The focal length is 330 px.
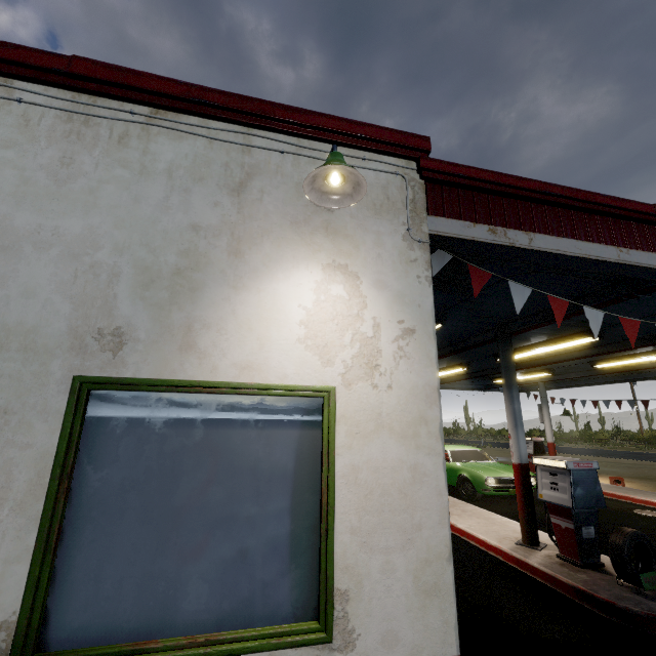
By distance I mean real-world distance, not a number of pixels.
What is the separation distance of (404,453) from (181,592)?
1.68m

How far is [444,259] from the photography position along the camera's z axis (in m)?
3.50

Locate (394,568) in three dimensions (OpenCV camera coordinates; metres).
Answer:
(0.46, 1.66, 2.26)

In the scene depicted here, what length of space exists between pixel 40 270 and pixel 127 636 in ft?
7.69

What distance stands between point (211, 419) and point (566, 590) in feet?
18.5

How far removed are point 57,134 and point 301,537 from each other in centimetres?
348

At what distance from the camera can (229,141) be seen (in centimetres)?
283

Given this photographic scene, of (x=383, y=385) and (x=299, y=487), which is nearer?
(x=299, y=487)

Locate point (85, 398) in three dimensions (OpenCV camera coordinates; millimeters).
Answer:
(-1559, 452, 2109)

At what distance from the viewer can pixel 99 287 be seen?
2299 mm

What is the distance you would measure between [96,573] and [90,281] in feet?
6.02

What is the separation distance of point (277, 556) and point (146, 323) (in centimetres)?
181

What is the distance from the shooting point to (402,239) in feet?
9.84

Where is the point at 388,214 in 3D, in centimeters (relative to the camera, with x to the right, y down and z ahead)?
(56, -105, 304)

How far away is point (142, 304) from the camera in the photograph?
2334mm

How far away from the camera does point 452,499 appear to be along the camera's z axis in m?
9.29

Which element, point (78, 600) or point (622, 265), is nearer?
point (78, 600)

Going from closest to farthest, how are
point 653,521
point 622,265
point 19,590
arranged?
point 19,590, point 622,265, point 653,521

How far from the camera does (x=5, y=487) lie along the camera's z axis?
1.90m

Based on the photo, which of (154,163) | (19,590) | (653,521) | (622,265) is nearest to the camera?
(19,590)

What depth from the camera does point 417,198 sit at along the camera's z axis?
3168mm

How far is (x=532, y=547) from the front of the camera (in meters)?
5.71

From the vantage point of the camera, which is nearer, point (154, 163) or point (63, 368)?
point (63, 368)
